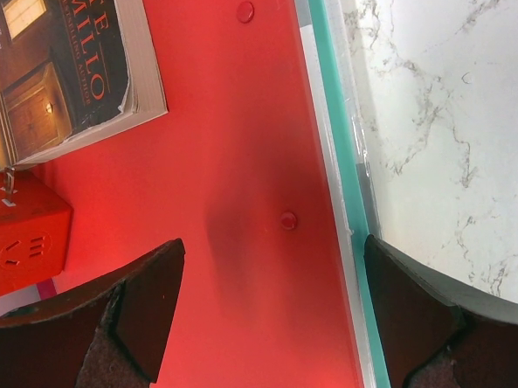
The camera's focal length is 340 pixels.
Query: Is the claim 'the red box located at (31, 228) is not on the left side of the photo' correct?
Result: No
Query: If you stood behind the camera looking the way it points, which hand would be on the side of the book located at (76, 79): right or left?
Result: Left
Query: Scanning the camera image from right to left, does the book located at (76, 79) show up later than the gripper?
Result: Yes
